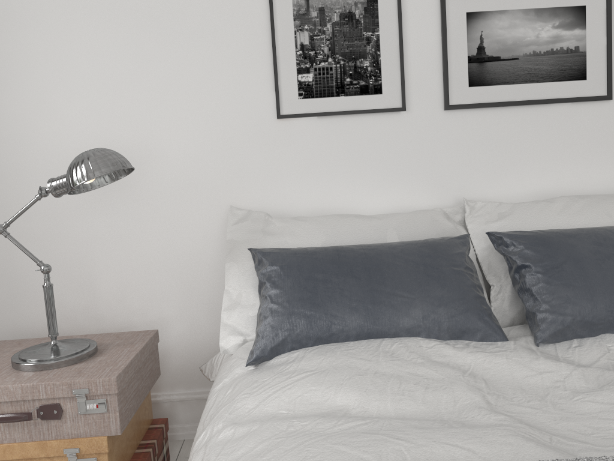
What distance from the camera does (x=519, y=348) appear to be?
62.0 inches

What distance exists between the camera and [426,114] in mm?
2262

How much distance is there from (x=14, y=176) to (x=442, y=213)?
5.88 feet

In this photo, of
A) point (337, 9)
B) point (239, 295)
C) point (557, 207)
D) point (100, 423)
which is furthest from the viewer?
point (337, 9)

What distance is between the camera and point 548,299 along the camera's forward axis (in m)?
1.69

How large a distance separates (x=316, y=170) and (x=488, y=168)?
0.75 metres

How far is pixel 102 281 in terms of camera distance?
7.51 feet

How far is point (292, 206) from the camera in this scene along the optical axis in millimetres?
2282

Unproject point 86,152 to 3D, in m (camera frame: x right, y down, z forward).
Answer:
(-0.71, -0.25, 1.71)

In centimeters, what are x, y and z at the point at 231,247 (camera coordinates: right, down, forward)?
(-29, 7, 206)

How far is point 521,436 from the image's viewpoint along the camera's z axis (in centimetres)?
113

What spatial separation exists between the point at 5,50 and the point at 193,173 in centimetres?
91

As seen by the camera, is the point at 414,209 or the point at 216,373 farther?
the point at 414,209

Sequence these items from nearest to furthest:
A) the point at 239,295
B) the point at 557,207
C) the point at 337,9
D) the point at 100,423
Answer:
the point at 100,423 → the point at 239,295 → the point at 557,207 → the point at 337,9

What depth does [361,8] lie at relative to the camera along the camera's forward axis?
2203mm

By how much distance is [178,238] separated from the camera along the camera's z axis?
7.49 ft

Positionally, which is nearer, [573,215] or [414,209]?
[573,215]

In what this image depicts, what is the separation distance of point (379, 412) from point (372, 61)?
1475 millimetres

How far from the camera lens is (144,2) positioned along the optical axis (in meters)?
2.18

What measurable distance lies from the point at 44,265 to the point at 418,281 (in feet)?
4.10

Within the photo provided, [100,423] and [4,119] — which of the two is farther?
[4,119]

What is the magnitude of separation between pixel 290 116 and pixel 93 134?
2.71 feet

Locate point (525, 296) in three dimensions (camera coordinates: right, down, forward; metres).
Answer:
(0.73, 0.22, 1.77)
